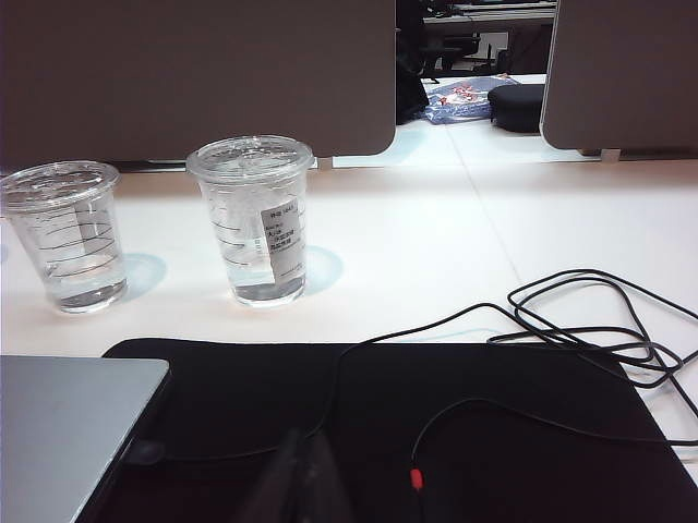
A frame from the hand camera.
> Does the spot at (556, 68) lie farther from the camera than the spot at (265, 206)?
Yes.
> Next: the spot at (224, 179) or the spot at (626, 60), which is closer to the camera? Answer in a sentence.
Of the spot at (626, 60) and the spot at (224, 179), the one nearer the lens is the spot at (224, 179).
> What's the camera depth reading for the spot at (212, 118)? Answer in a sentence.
The camera is separated from the spot at (212, 118) by 68.6 cm.
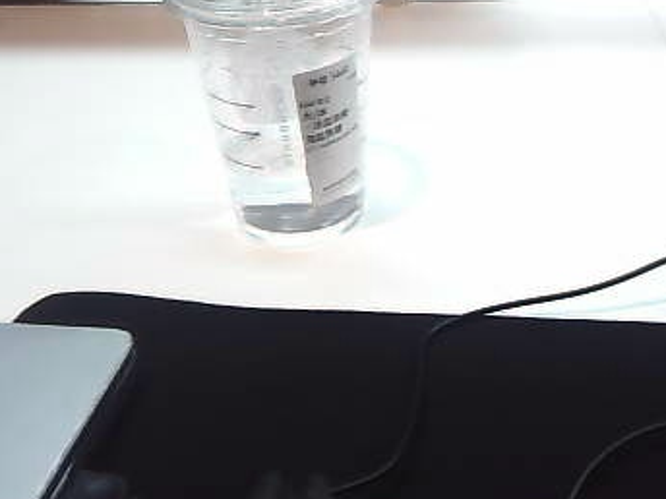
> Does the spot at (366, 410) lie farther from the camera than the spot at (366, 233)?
No.
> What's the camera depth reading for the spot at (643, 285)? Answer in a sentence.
The camera is separated from the spot at (643, 285) by 37.8 cm.
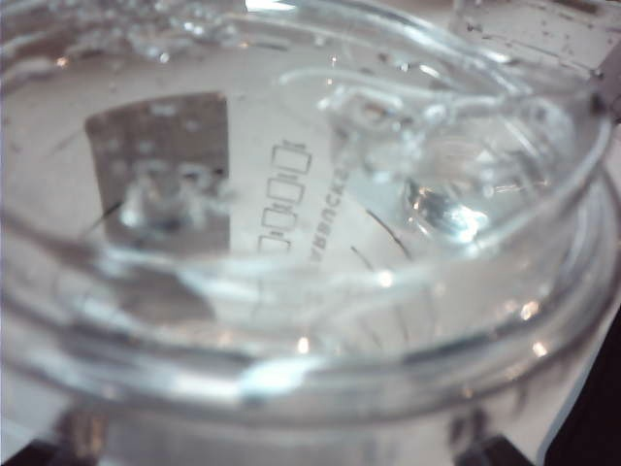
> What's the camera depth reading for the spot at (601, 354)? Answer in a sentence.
The camera is separated from the spot at (601, 354) by 17.7 cm.
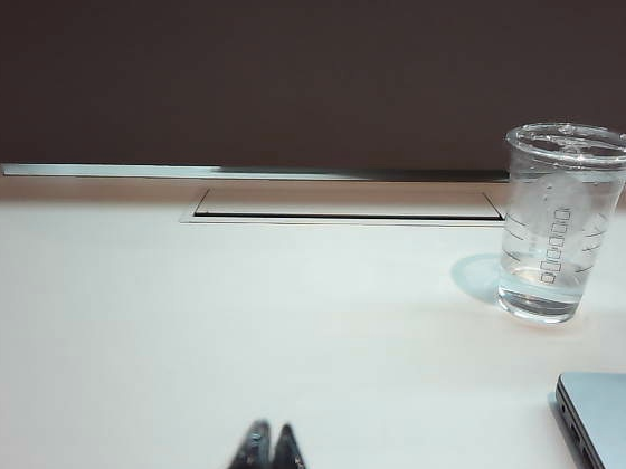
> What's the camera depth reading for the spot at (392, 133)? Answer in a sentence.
The camera is separated from the spot at (392, 133) by 69.2 cm.
